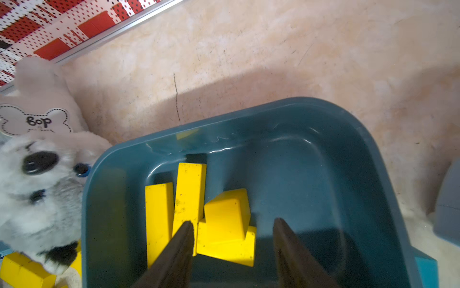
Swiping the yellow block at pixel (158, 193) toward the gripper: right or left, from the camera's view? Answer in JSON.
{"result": "right"}

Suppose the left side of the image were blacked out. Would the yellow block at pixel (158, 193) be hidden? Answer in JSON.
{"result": "yes"}

